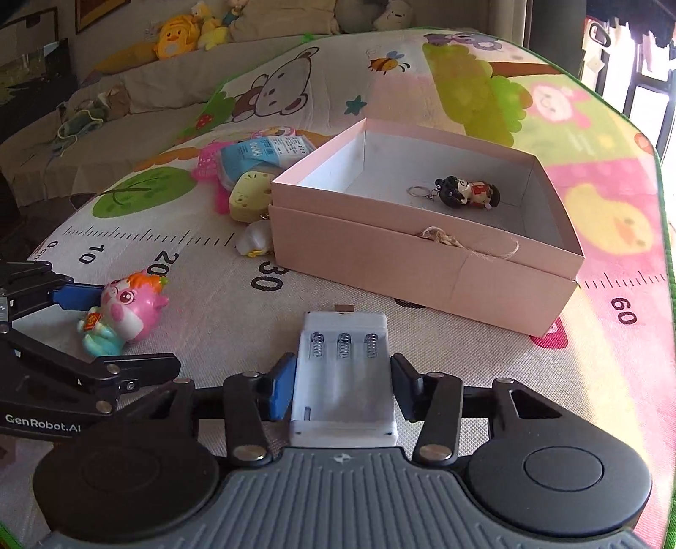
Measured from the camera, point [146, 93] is 1194 millimeters away.
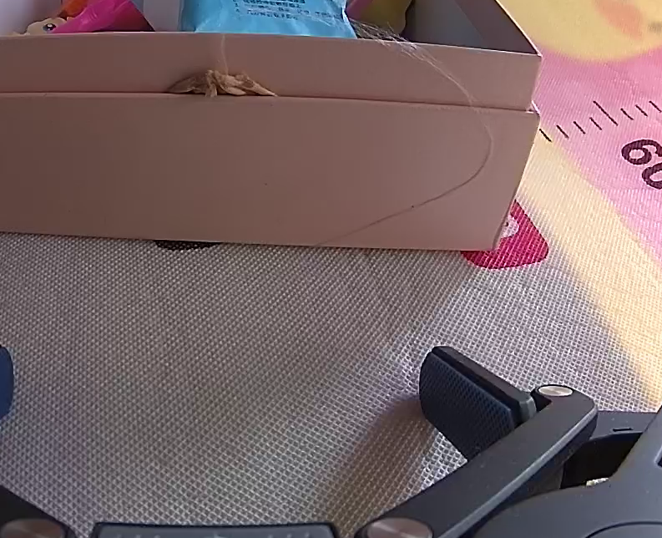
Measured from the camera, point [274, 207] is 183 millimeters away.
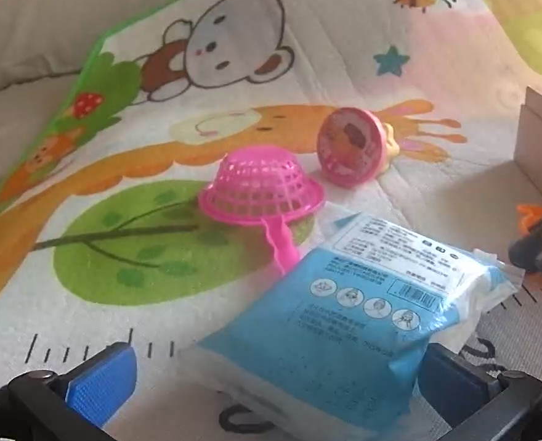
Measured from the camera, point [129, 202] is 323 millimeters away.
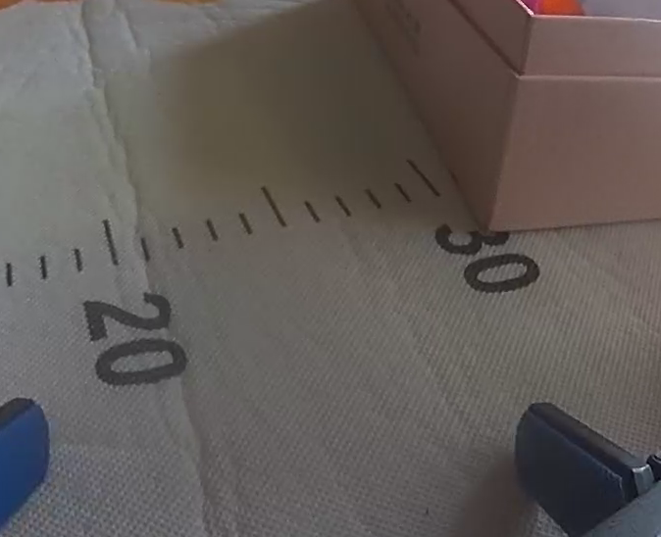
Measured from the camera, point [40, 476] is 138 millimeters away.
